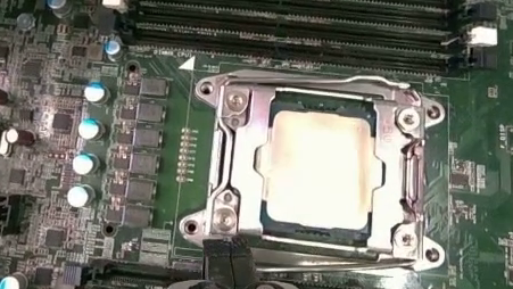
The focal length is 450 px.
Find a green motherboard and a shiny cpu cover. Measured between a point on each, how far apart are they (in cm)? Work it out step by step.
Green motherboard: at (510, 147), depth ~ 18.2 cm
Shiny cpu cover: at (322, 85), depth ~ 18.7 cm
Gap in the image plane ~ 8.0 cm
Depth gap = 18.7 - 18.2 = 0.5 cm
Distance = sqrt(gap in the image plane**2 + depth gap**2) = sqrt(8.0**2 + 0.5**2) = 8.0 cm
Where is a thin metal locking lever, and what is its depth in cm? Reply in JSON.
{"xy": [337, 266], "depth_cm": 17.1}
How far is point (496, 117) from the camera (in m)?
0.185
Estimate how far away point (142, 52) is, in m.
0.193
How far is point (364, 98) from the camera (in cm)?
18.1
